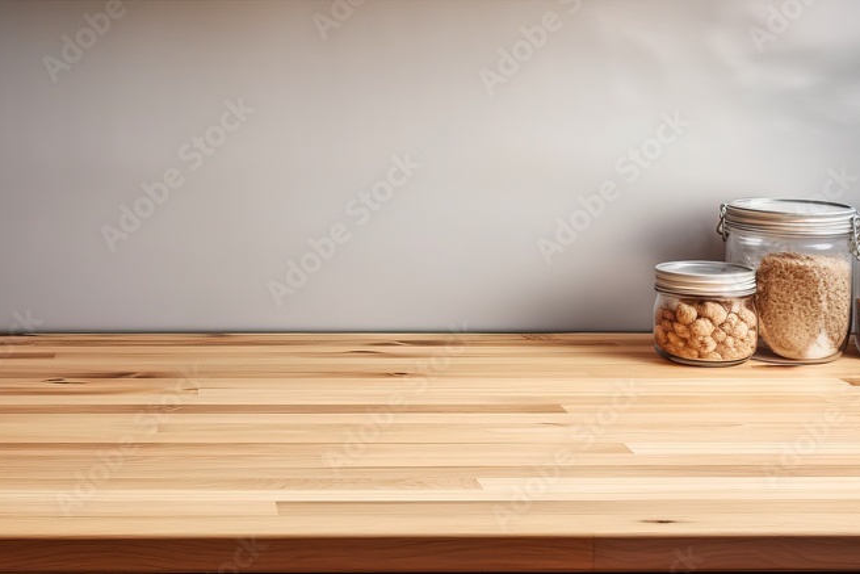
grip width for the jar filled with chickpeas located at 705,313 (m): 0.10
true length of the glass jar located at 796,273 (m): 0.15
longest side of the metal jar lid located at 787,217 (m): 0.12
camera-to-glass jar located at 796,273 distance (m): 1.24
